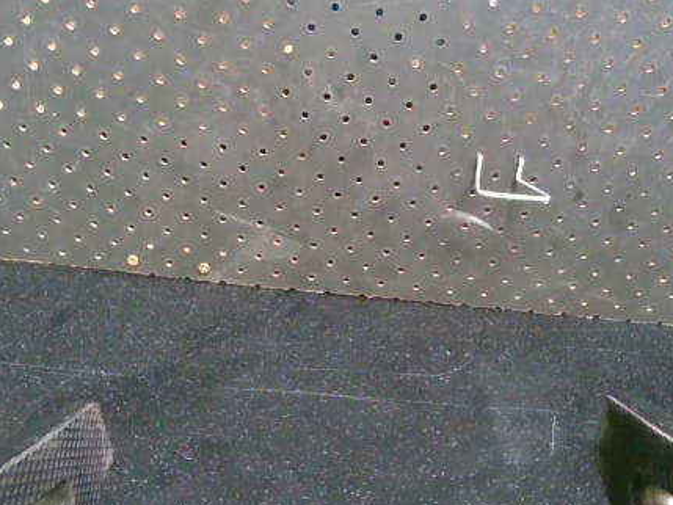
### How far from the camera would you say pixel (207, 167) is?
roughly 336 mm

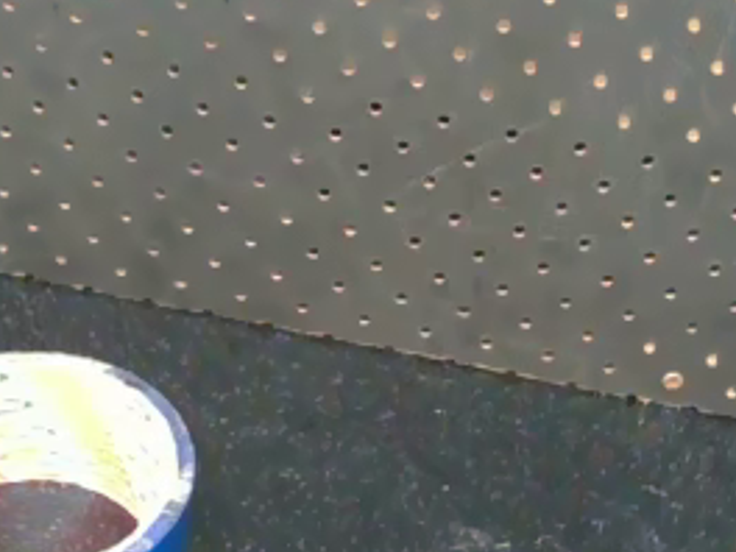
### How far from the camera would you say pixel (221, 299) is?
roughly 380 mm

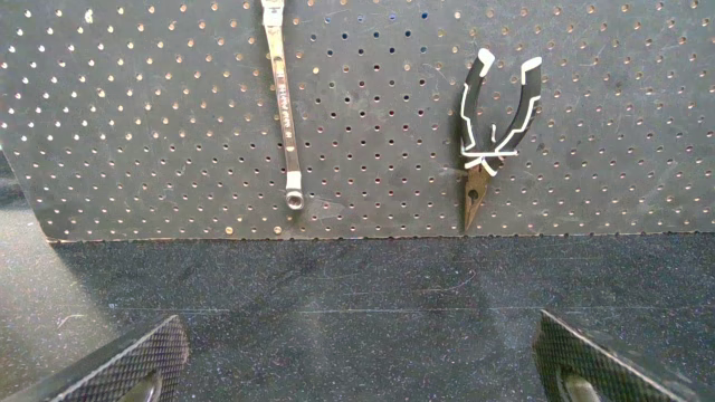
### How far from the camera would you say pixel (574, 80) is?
roughly 304 mm

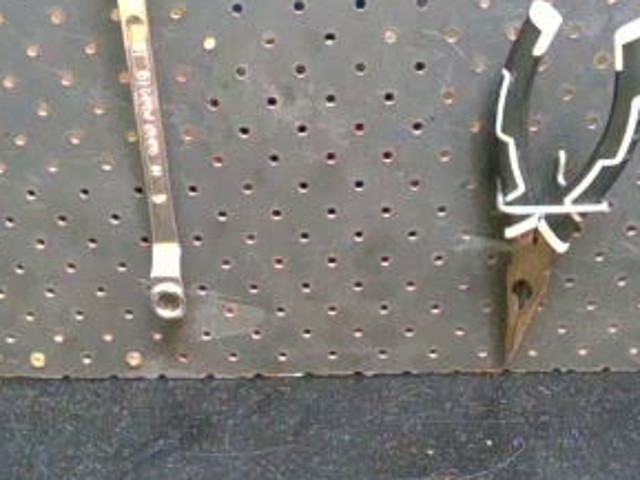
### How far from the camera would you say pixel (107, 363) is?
roughly 371 mm

